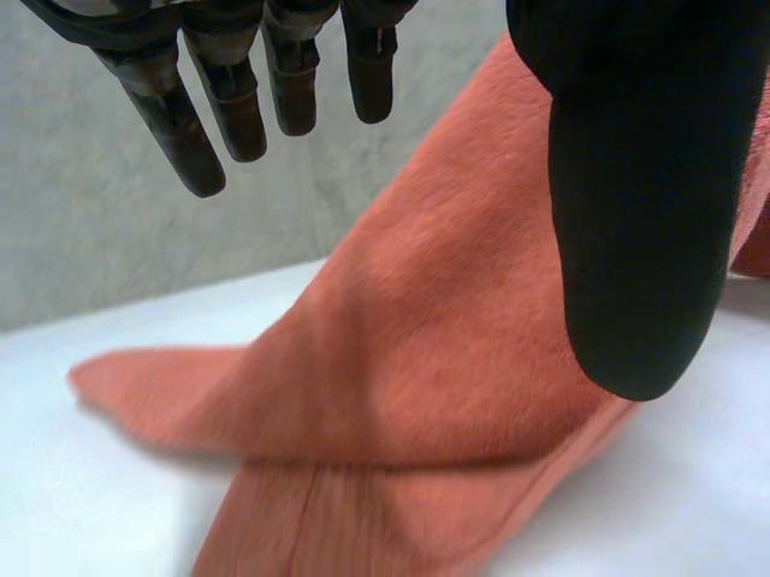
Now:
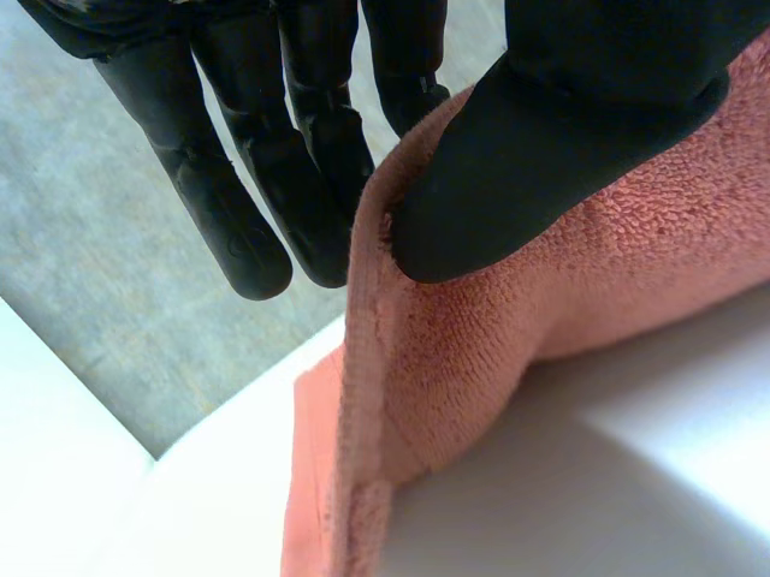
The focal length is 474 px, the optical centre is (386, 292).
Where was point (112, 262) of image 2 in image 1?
[52, 241]
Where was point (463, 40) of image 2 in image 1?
[402, 112]
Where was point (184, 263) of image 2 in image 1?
[119, 254]
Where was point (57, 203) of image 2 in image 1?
[8, 180]
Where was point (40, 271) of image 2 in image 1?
out of view
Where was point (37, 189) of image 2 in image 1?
out of view
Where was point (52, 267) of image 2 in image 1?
out of view
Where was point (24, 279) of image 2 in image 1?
out of view
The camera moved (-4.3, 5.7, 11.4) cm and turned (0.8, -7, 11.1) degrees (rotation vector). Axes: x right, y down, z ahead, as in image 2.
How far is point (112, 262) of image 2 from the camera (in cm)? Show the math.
In image 1: (52, 241)
Lens distortion: small
With the camera's turn undone = (52, 241) rotated by (-0.8, 7, -11.1) degrees = (129, 306)
Shift in y = 306 - 262 = 44 px
Pixels from centre = 306 - 292 = 14 px
Depth = (focal length · move down - pixels from centre · move ahead) / shift = (474 · 5.7 - 14 · 11.4) / 44 = (2701.8 - 159.6) / 44 = 2542.2 / 44 = 57.8 cm
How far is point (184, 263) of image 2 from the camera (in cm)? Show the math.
In image 1: (119, 254)
Lens distortion: small
With the camera's turn undone = (119, 254) rotated by (-0.8, 7, -11.1) degrees = (189, 306)
Shift in y = 306 - 263 = 43 px
Pixels from centre = 306 - 292 = 14 px
Depth = (focal length · move down - pixels from centre · move ahead) / shift = (474 · 5.7 - 14 · 11.4) / 43 = (2701.8 - 159.6) / 43 = 2542.2 / 43 = 59.1 cm
